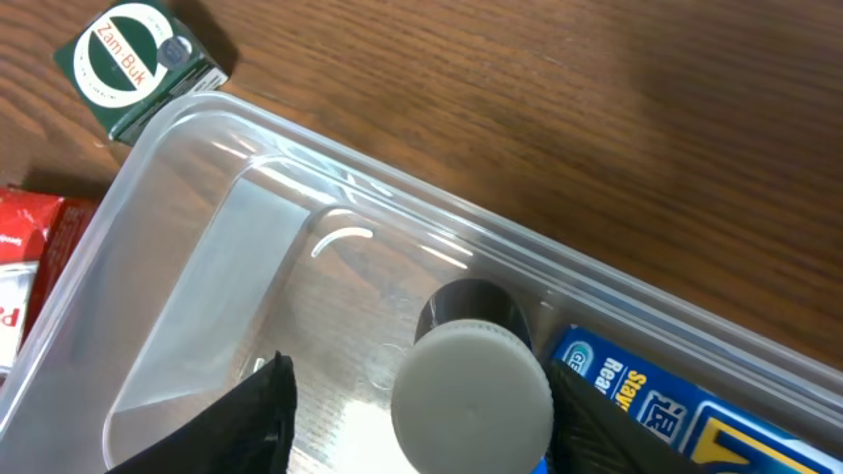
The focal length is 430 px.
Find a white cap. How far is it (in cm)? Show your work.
Position in the image: (472, 402)
Endpoints: (393, 396), (551, 396)
Apparent span = 551 - 393 = 158 px
Actual span: about 2.8 cm
Depth = focal length * actual span / apparent span = 430 * 2.8 / 158 = 7.6 cm
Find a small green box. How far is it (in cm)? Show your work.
Position in the image: (136, 61)
Endpoints: (86, 102), (187, 30)
Apparent span = sqrt((187 - 86)^2 + (102 - 30)^2) = 124 px
Actual span: about 6.3 cm
Depth = focal length * actual span / apparent span = 430 * 6.3 / 124 = 21.8 cm
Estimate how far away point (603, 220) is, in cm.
18.6
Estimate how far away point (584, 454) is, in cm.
7.2
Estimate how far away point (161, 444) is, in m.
0.06
